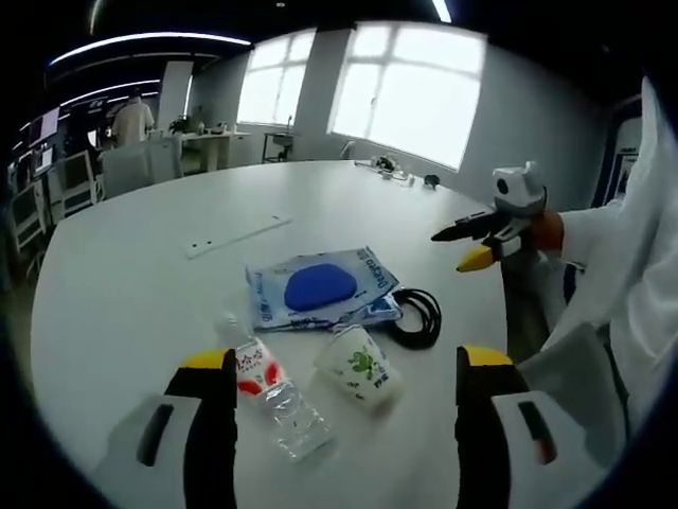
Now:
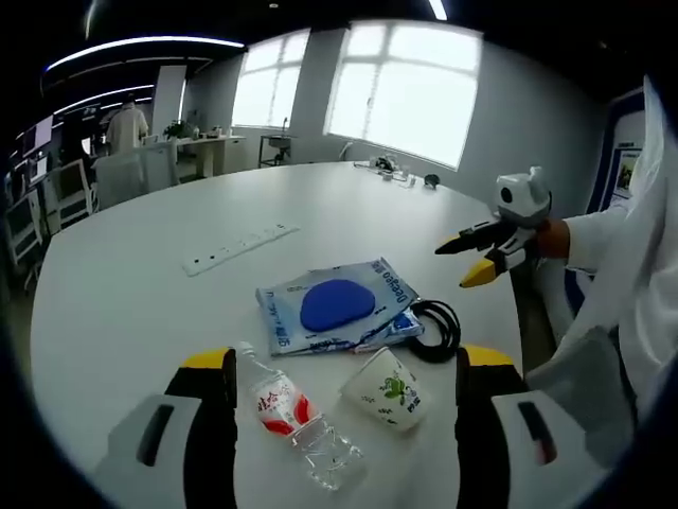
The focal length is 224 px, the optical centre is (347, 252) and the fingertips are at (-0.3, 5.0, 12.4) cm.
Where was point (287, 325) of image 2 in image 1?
[272, 303]
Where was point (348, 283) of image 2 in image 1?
[332, 268]
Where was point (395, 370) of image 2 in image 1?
[365, 346]
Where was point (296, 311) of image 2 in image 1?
[280, 291]
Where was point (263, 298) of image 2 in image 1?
[251, 278]
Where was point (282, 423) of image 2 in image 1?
[252, 384]
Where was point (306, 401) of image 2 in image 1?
[277, 366]
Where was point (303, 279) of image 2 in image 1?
[290, 263]
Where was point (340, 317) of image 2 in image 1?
[322, 298]
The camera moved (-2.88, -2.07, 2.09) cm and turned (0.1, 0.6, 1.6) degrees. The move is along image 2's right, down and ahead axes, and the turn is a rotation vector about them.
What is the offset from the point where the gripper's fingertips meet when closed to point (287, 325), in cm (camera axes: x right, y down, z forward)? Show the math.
Match in image 1: (272, 303)
Lens distortion: too large to triangulate
Estimated depth ≈ 27.7 cm
Right of the camera ≈ -7.8 cm
Down from the camera ≈ 9.5 cm
Offset = (right, down, depth) - fingertips = (-7.8, 9.5, 27.7) - (-0.3, 5.0, 12.4) = (-7.5, 4.5, 15.3) cm
Between the fingers? no
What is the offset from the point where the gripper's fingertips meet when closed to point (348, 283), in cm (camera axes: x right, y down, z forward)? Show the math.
Match in image 1: (332, 268)
Lens distortion: small
Corrected for the turn = (332, 268) rotated by (-0.1, -0.6, -1.6) degrees = (330, 269)
Parallax in x = 330 - 348 = -18 px
Pixels from centre = 330 - 347 = -17 px
Depth = (focal length * move right - pixels from centre * move ahead) / parallax = (224 * (-2.88) - (-17) * 2.09) / (-18) = (-645.12 - (-35.53)) / (-18) = -609.59 / (-18) = 33.9 cm
Right of the camera = (x - centre x) * depth / focal length = (348 - 347) * 33.9 / 224 = 0.2 cm
Down from the camera = (y - centre y) * depth / focal length = (283 - 252) * 33.9 / 224 = 4.7 cm
Offset = (right, down, depth) - fingertips = (0.2, 4.7, 33.9) - (-0.3, 5.0, 12.4) = (0.5, -0.3, 21.5) cm
Between the fingers? no
